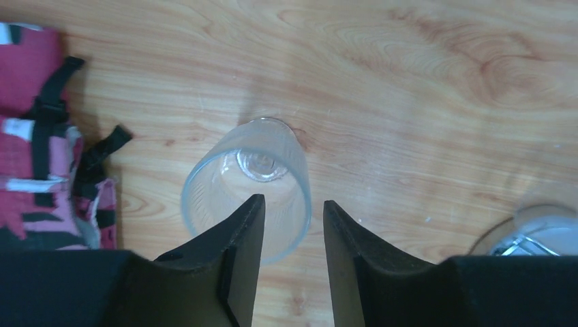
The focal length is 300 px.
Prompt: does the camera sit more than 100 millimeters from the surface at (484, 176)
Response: yes

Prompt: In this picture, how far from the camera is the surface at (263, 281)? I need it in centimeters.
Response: 30.4 centimeters

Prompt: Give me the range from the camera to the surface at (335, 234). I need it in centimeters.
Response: 10.4 centimeters

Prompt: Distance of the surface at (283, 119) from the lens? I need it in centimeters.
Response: 24.9 centimeters

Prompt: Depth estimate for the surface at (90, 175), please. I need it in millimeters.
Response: 244 millimeters

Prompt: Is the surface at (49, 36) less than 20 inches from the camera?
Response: yes

